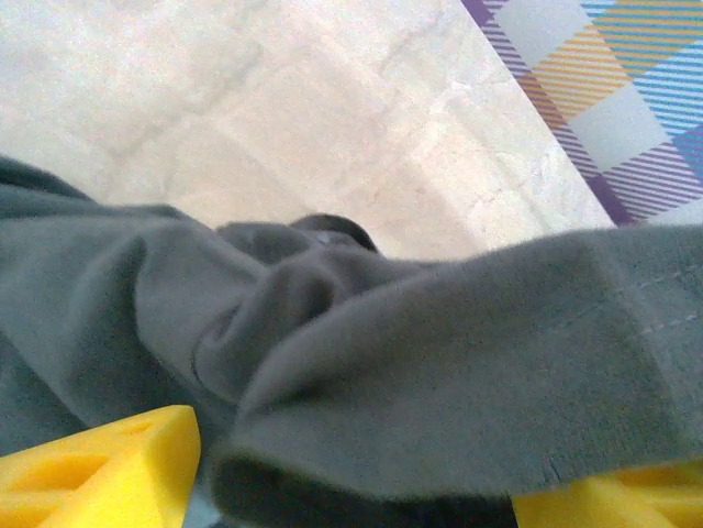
Prompt: How much further from the lens than the spot at pixel (191, 438) is the spot at pixel (302, 172)?
A) 234mm
B) 152mm
Response: A

Prompt: What's the z-distance of the spot at pixel (416, 19) from the camera?
A) 917mm
B) 116mm
C) 231mm
D) 460mm
Response: D

Prompt: I need to know which is nearer the camera, the spot at pixel (307, 345) or the spot at pixel (613, 183).
A) the spot at pixel (613, 183)
B) the spot at pixel (307, 345)
Response: B

Prompt: distance camera the spot at pixel (280, 385)
A) 95mm
B) 64mm
Response: B

Prompt: Depth estimate for the spot at pixel (578, 146), please.
A) 596mm
B) 1482mm
C) 940mm
D) 378mm
Response: A

Prompt: Find the distance between the spot at pixel (307, 345) and the spot at pixel (302, 172).
A) 125mm
B) 186mm
C) 277mm
Response: C

Prompt: What is the Euclidean distance between the spot at pixel (578, 146) and the spot at pixel (416, 19)?
A) 299mm
B) 467mm
Response: A

